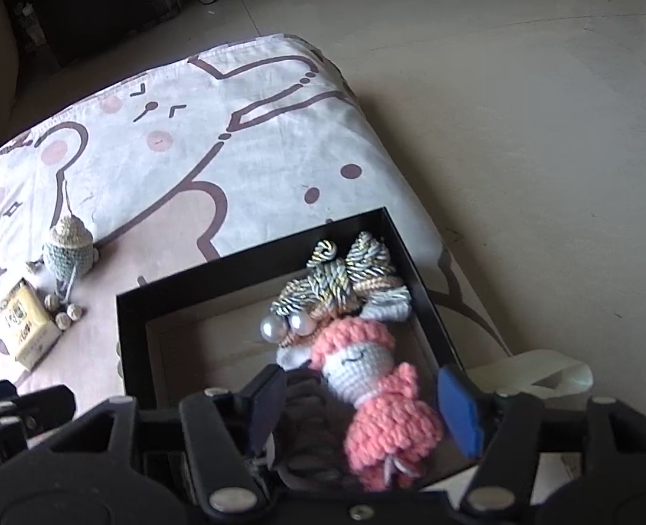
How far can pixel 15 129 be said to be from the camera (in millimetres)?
883

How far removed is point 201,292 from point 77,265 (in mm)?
148

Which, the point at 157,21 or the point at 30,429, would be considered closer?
the point at 30,429

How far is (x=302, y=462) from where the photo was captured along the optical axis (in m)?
0.237

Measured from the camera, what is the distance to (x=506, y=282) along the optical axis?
516 millimetres

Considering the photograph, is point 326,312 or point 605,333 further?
point 605,333

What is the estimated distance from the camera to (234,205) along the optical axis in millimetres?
404

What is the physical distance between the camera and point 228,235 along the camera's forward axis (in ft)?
1.266

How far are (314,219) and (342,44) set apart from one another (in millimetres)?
620

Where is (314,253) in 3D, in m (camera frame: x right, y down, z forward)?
(-0.006, -0.006, 0.315)

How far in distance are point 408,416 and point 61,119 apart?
23.49 inches

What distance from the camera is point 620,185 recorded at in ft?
1.876

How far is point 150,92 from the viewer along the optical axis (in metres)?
0.528

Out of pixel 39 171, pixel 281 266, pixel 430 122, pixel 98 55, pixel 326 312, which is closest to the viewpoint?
pixel 326 312

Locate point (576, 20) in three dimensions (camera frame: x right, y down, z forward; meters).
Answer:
(0.620, -0.618, 0.850)

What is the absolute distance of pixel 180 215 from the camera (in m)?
0.408

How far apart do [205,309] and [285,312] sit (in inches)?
3.03

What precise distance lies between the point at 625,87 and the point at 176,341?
92.4 cm

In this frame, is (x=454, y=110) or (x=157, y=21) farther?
(x=157, y=21)

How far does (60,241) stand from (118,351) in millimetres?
114

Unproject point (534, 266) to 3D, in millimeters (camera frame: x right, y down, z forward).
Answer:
(272, 5, 522)

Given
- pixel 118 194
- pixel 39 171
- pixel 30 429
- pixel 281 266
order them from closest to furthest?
1. pixel 30 429
2. pixel 281 266
3. pixel 118 194
4. pixel 39 171

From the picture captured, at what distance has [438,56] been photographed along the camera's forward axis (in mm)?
784
